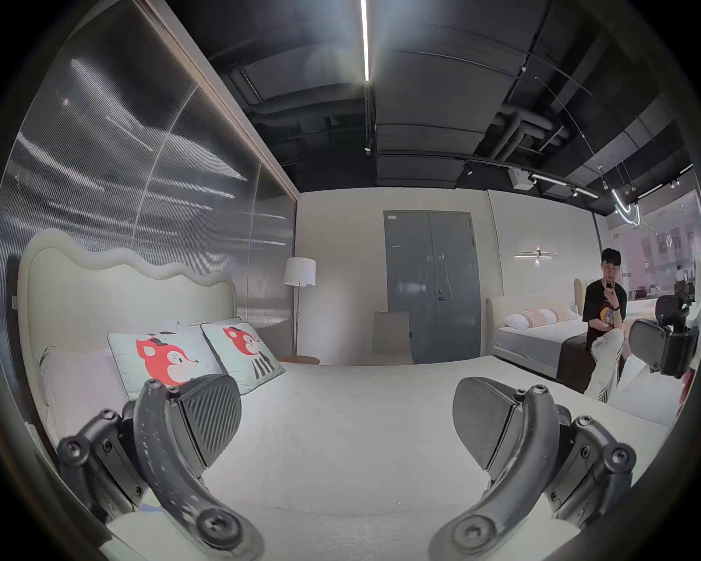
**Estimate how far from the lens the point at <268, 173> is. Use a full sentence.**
From the viewpoint of this photo, the point at <268, 173> is 223.6 centimetres away.

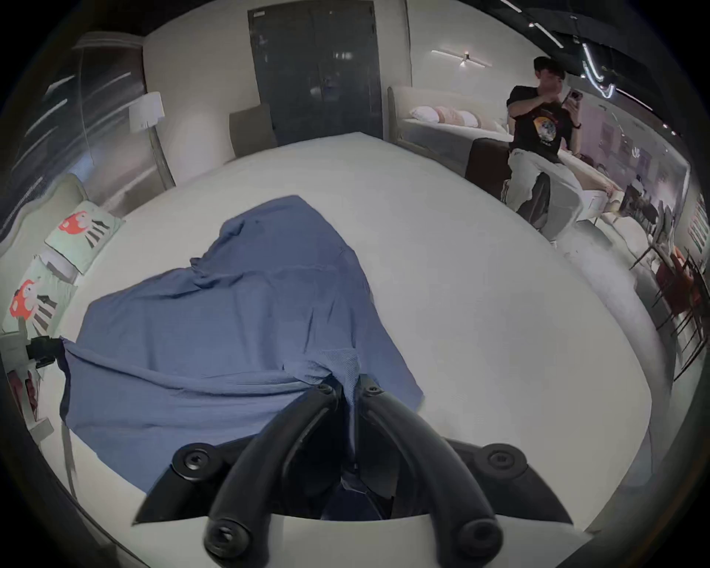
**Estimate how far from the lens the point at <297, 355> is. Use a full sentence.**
From the viewpoint of this photo, the point at <297, 355> is 14.9 centimetres away.

